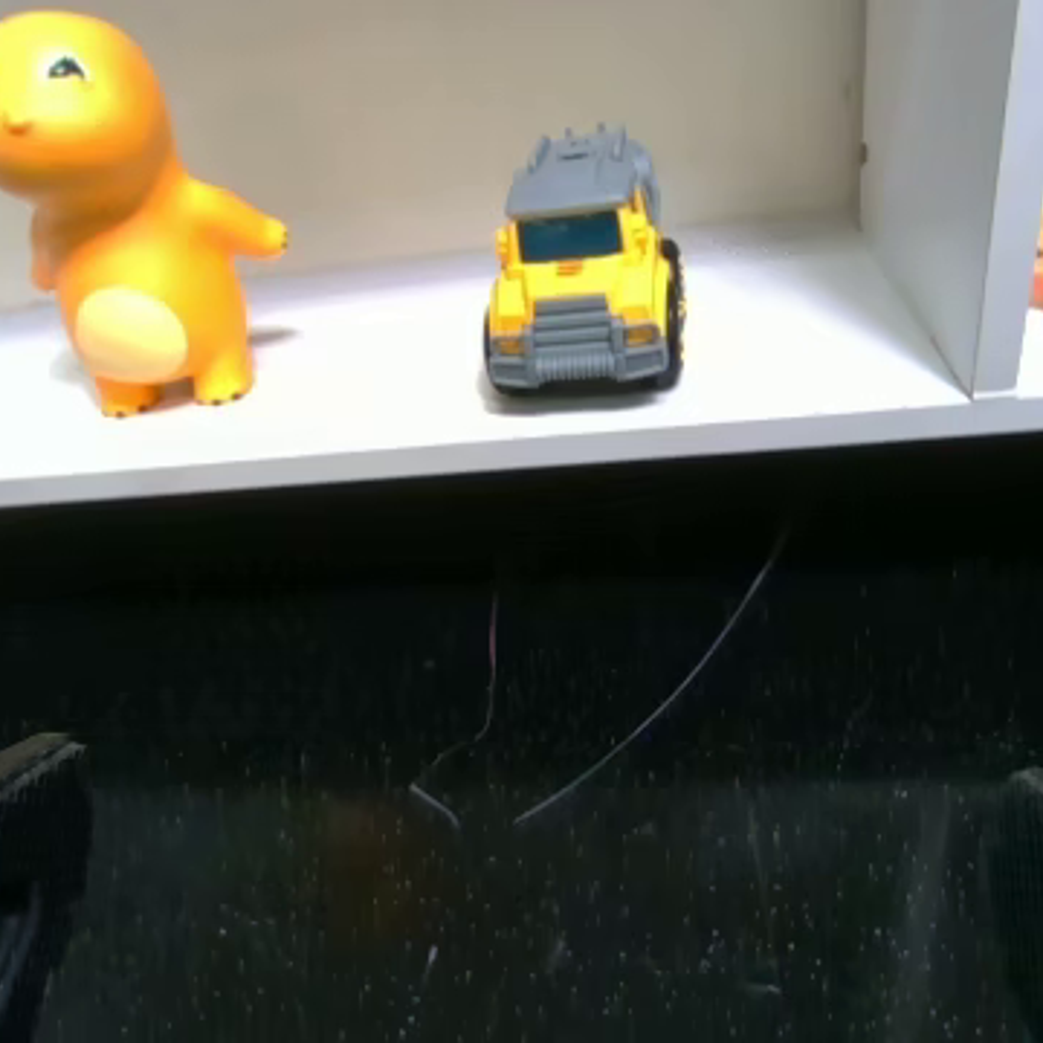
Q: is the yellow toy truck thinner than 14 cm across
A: yes
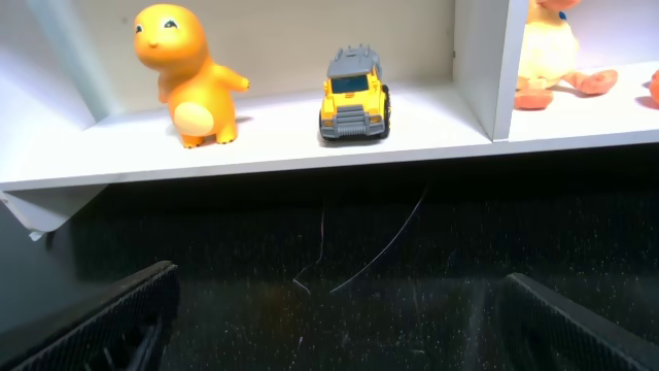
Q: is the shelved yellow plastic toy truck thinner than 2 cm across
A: no
